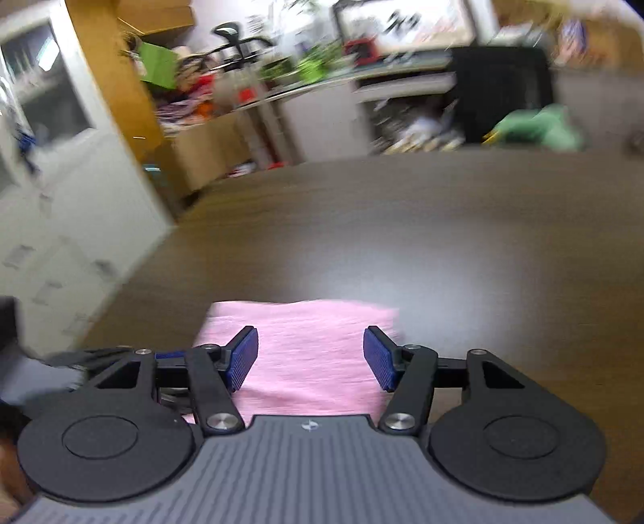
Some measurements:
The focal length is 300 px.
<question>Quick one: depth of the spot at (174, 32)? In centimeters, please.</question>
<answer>Maybe 149.7 cm.</answer>
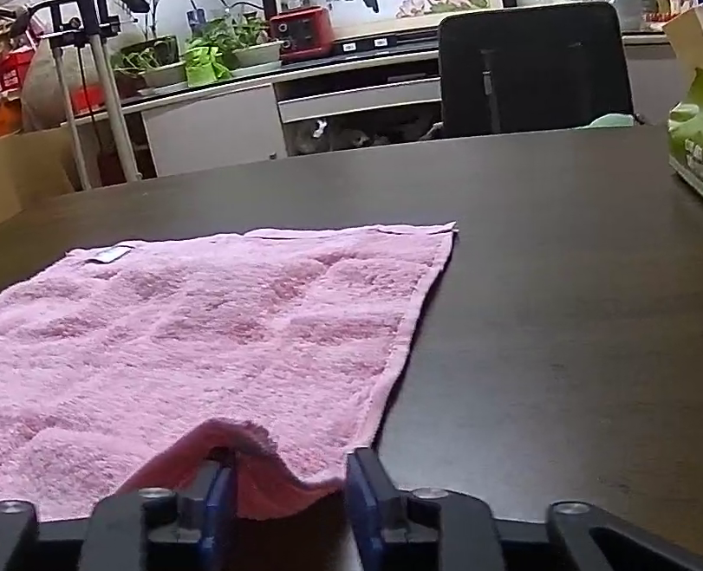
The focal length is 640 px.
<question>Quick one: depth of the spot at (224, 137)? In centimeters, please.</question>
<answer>Maybe 172.9 cm.</answer>
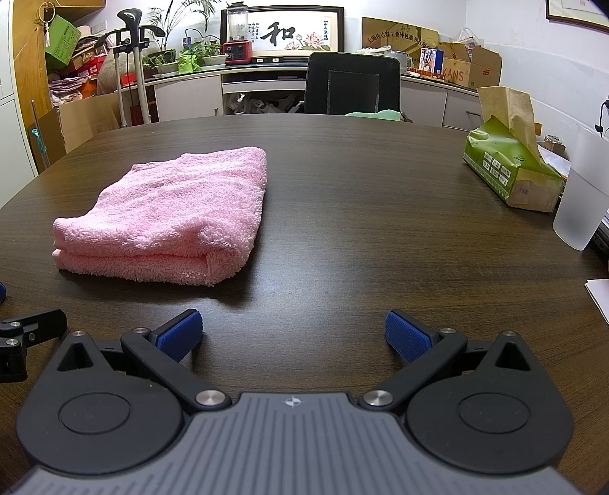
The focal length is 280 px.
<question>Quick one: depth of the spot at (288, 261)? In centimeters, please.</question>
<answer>Maybe 19.3 cm.</answer>
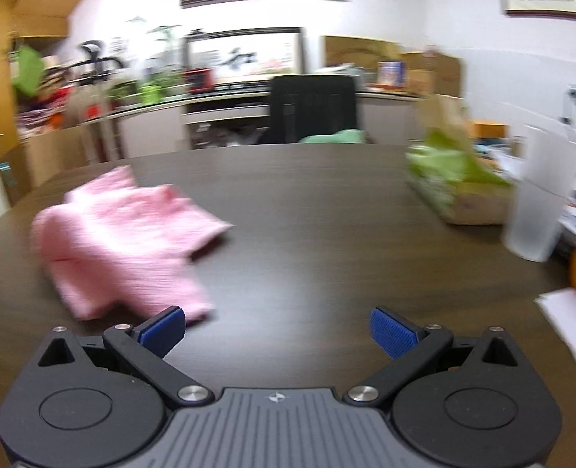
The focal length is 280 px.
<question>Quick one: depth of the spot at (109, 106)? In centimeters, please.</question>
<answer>Maybe 139.1 cm.</answer>
